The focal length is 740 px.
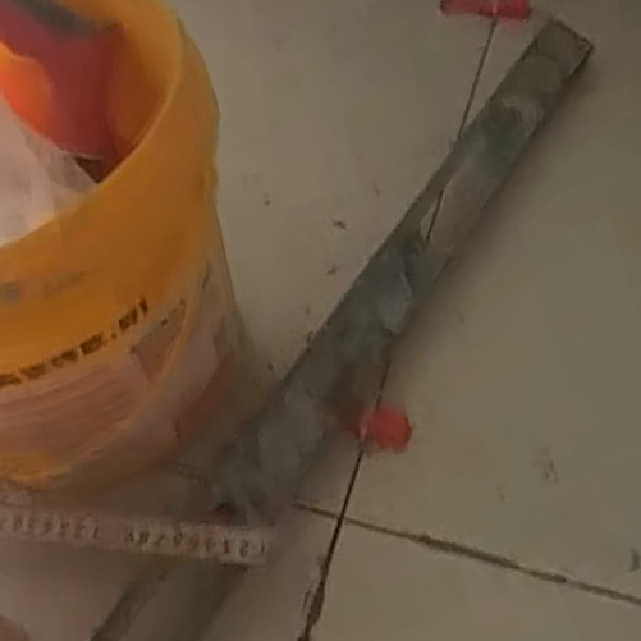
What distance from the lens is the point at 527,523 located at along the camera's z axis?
0.48m

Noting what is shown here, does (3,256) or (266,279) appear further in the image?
(266,279)

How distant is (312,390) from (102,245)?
0.672 feet

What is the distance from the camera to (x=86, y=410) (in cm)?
39.6

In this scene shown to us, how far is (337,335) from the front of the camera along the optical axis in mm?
497

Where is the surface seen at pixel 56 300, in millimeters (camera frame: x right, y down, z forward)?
(-110, -9, 313)

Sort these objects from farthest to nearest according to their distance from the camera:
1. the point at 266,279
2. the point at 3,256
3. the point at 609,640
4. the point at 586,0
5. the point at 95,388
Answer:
the point at 586,0 → the point at 266,279 → the point at 609,640 → the point at 95,388 → the point at 3,256

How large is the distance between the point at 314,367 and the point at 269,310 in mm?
93

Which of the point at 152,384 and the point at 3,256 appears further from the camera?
the point at 152,384

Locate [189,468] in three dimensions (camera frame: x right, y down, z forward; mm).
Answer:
(-85, 97, 487)

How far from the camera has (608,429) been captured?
18.38 inches

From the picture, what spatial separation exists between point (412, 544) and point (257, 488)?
4.03 inches

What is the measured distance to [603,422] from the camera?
0.47 meters

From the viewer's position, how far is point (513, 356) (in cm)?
47.8

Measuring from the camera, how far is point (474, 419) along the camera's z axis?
1.590 feet

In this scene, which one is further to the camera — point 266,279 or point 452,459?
point 266,279

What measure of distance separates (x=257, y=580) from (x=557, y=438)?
20.7cm

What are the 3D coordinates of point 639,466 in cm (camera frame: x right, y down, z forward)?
(19.9, 9.1, 46.2)

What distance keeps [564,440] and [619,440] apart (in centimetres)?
3.3

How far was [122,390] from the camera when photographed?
39.8cm

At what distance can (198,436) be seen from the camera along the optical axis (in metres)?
0.49

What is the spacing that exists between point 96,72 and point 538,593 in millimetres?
422

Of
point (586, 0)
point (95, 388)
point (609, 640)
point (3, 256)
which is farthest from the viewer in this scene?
point (586, 0)
